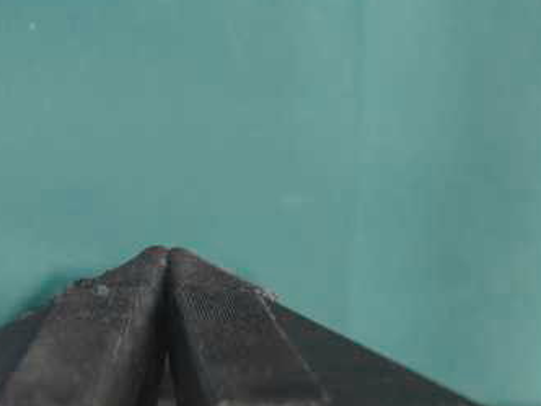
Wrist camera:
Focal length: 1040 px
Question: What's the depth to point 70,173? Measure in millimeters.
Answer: 441 mm

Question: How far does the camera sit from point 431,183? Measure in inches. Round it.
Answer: 18 in

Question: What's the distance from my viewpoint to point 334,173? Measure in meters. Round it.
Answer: 0.45 m

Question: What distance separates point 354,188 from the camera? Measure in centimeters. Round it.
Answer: 46 cm

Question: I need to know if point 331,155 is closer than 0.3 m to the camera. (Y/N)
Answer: N

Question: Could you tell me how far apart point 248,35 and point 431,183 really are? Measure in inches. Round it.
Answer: 4 in

